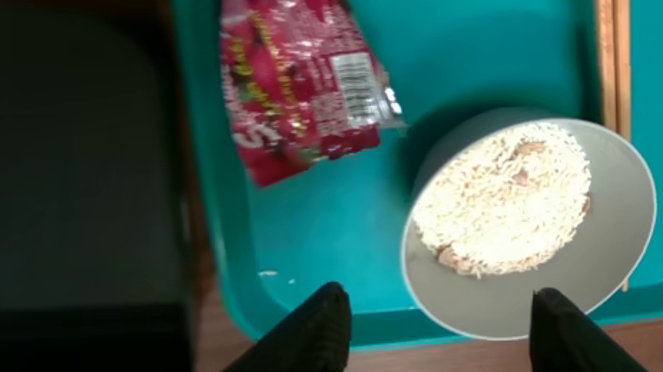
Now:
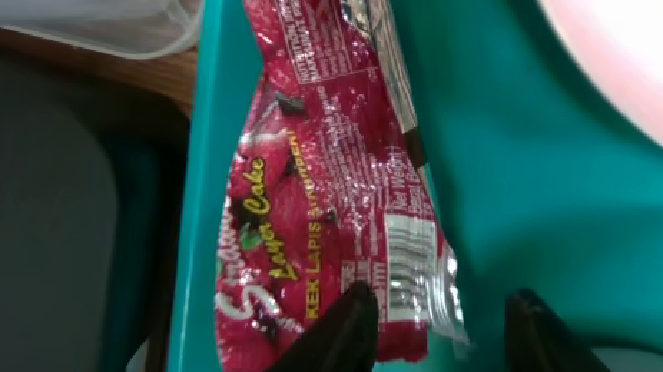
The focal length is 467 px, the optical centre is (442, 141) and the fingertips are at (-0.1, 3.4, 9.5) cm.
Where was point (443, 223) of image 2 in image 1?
[373, 51]
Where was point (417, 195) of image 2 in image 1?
[351, 37]
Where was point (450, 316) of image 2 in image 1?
[390, 113]
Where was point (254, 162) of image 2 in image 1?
[234, 37]
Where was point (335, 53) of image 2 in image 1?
out of view
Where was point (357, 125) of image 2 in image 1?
out of view
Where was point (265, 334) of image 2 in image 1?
[275, 153]
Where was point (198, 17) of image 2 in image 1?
out of view
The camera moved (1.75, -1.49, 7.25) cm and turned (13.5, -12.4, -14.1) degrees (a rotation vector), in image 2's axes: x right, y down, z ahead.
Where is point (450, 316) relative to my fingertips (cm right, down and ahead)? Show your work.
In image 1: (390, 113)
Lens distortion: small
With the camera's turn undone = (390, 113) rotated by (-13.5, 12.4, 14.1) degrees = (486, 224)
Parallax in y = 224 - 316 = -92 px
Pixels from centre = 224 - 141 = 83 px
Depth = (focal length * move down - pixels from centre * move ahead) / parallax = (467 * (-1.49) - 83 * 7.25) / (-92) = (-695.83 - 601.75) / (-92) = -1297.58 / (-92) = 14.1 cm
Right of the camera = (x - centre x) * depth / focal length = (450 - 442) * 14.1 / 467 = 0.2 cm
Down from the camera = (y - centre y) * depth / focal length = (316 - 141) * 14.1 / 467 = 5.3 cm
From the fingertips = (right, down, depth) - fingertips = (0.2, 5.3, 14.1) - (-0.1, 3.4, 9.5) = (0.3, 1.9, 4.6) cm
Is that point where the fingertips would close? no
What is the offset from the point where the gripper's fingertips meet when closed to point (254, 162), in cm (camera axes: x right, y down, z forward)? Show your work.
In image 1: (234, 37)
Lens distortion: small
With the camera's turn undone = (234, 37) rotated by (-13.5, 12.4, 14.1) degrees = (365, 120)
Parallax in x = 365 - 254 = 111 px
Pixels from centre = 365 - 442 = -77 px
Depth = (focal length * move right - pixels from centre * move ahead) / parallax = (467 * 1.75 - (-77) * 7.25) / 111 = (817.25 - (-558.25)) / 111 = 1375.5 / 111 = 12.4 cm
Right of the camera = (x - centre x) * depth / focal length = (254 - 442) * 12.4 / 467 = -5.0 cm
Down from the camera = (y - centre y) * depth / focal length = (162 - 141) * 12.4 / 467 = 0.6 cm
From the fingertips = (right, down, depth) - fingertips = (-5.0, 0.6, 12.4) - (-0.1, 3.4, 9.5) = (-4.9, -2.8, 2.9) cm
Is that point where the fingertips would close? no
